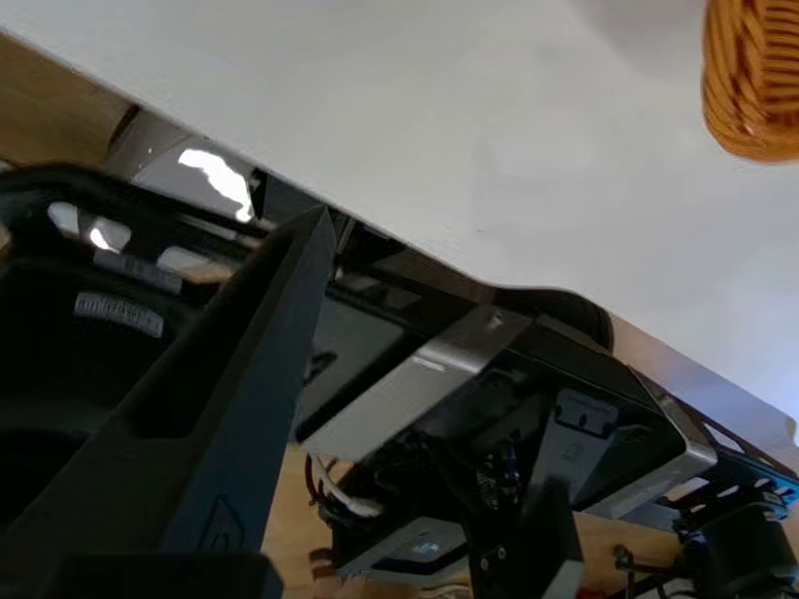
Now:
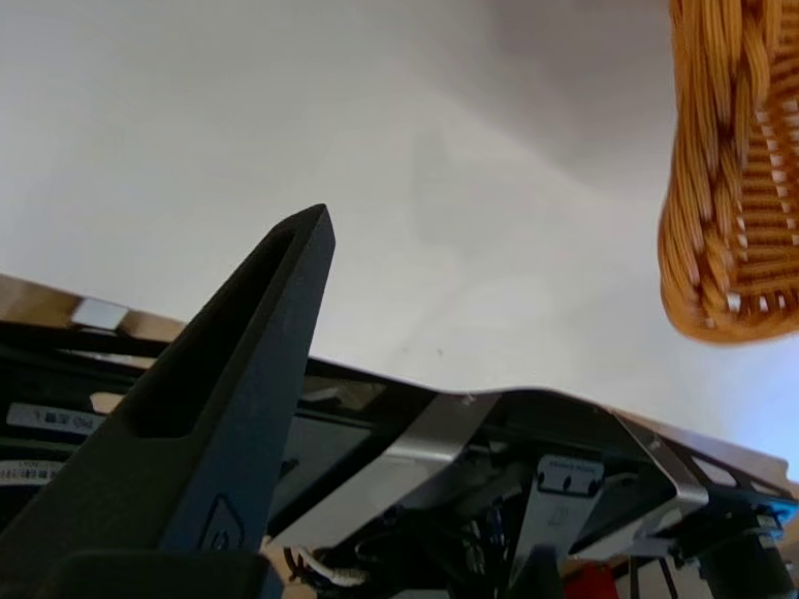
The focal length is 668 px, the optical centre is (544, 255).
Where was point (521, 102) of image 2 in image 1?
out of view
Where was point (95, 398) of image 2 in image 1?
[168, 253]
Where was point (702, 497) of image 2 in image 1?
[711, 458]
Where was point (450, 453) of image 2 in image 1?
[475, 365]
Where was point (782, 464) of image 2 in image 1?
[790, 424]
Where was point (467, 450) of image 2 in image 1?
[490, 370]
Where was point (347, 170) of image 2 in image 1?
[423, 21]
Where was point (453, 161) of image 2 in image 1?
[514, 23]
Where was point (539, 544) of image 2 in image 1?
[552, 475]
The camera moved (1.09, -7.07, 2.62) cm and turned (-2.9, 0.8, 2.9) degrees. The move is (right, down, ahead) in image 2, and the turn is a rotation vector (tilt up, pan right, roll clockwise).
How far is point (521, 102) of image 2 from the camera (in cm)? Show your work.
Same point in image 1: out of view, so can't triangulate
Depth by eye ~ 21.9 cm
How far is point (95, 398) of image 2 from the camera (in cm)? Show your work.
Same point in image 1: (168, 253)
Lens distortion: small
With the camera's turn undone = (168, 253) rotated by (2.9, -0.8, -2.9) degrees = (155, 238)
Shift in y = 238 - 398 = -160 px
Pixels from centre = 238 - 255 = -17 px
Depth = (focal length * move down - pixels from centre * move ahead) / shift = (668 * (-7.07) - (-17) * 2.62) / (-160) = (-4722.76 - (-44.54)) / (-160) = -4678.22 / (-160) = 29.2 cm
